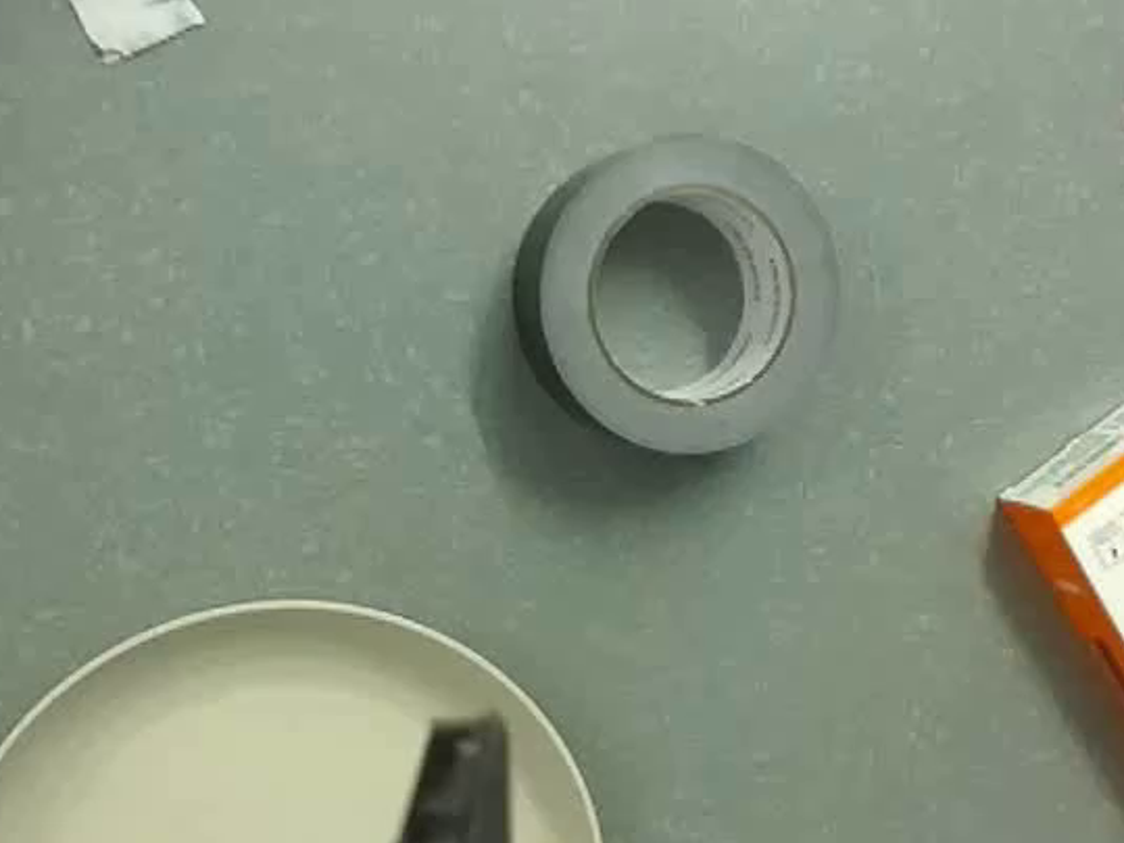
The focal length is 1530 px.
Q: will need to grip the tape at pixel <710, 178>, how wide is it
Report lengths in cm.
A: The physical width of the tape at pixel <710, 178> comes out to 12.0 centimetres.
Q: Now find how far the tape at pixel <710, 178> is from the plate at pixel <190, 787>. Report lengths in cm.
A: Between the plate at pixel <190, 787> and the tape at pixel <710, 178>, the distance is 30.7 centimetres.
